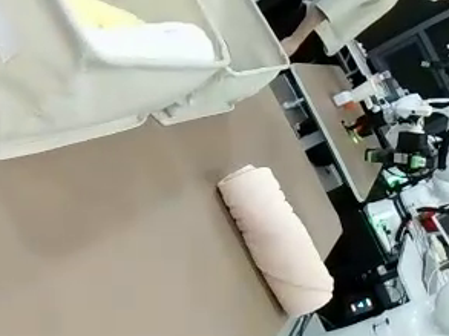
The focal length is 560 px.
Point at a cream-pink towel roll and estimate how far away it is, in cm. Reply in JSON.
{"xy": [275, 235], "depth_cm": 72.6}
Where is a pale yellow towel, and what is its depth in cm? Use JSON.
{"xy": [98, 6], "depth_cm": 52.6}
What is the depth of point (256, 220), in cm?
72.8
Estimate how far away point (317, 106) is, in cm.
211.8
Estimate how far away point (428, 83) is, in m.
4.586
